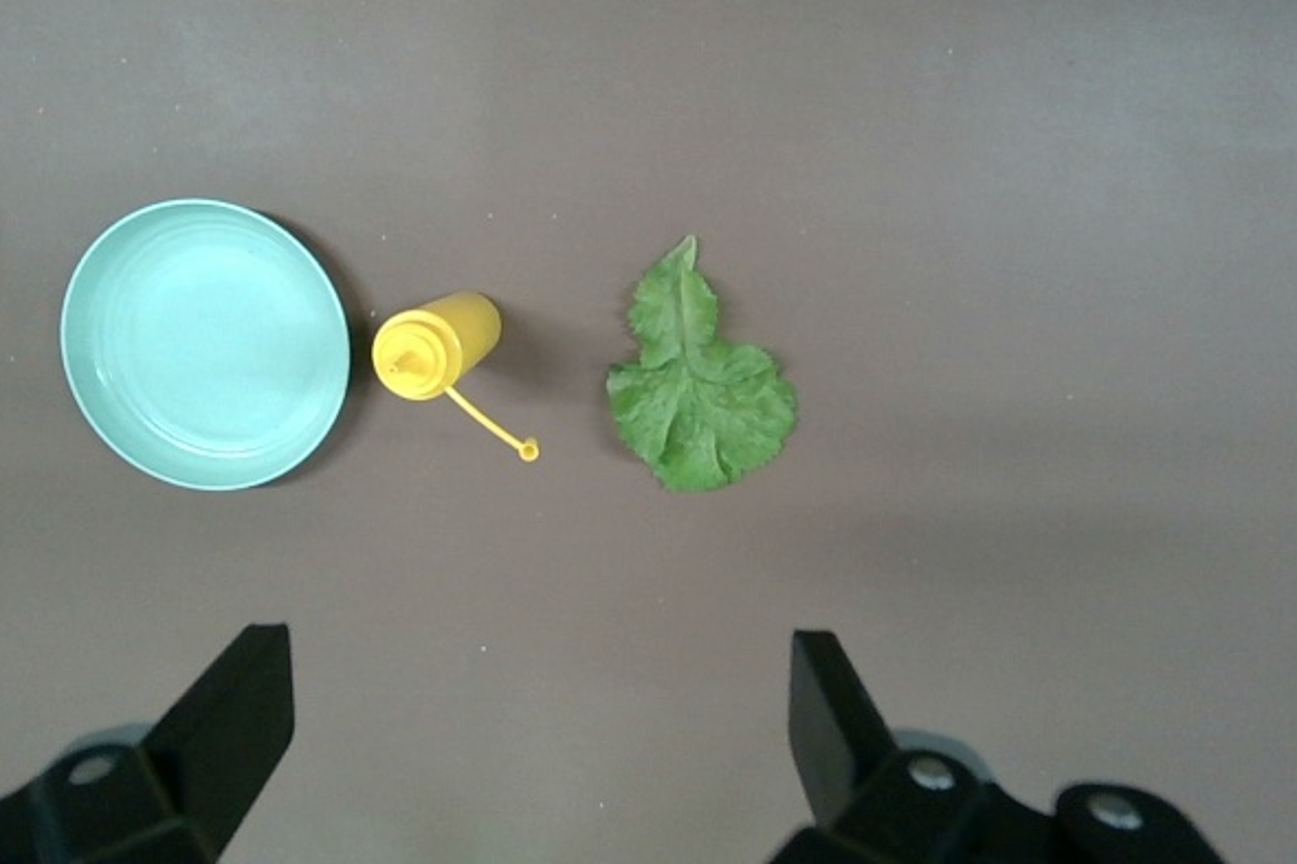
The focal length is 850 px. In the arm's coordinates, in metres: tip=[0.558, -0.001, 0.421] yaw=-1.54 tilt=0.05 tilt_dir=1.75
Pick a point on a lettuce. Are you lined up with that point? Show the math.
Lettuce: at (697, 388)
Spot straight below the gripper: (613, 350)
Offset right in the picture: about 0.056 m
Offset up in the picture: about -0.023 m
Picture right, in the arm's axes = (cos(yaw), sin(yaw)) = (cos(-1.54), sin(-1.54)) = (0.031, -1.000)
Picture up, in the arm's axes = (-sin(yaw), cos(yaw)) = (1.000, 0.031)
Move = offset right * picture right + offset up * picture up = 0.056 * (0.031, -1.000) + (-0.023) * (1.000, 0.031) = (-0.021, -0.057) m
New position = tip + move = (0.558, -0.001) + (-0.021, -0.057) = (0.537, -0.058) m
Distance to move = sqrt((-0.021)^2 + (-0.057)^2) = 0.061 m
Lined up (within 0.02 m)? 0.061 >= 0.02, so no
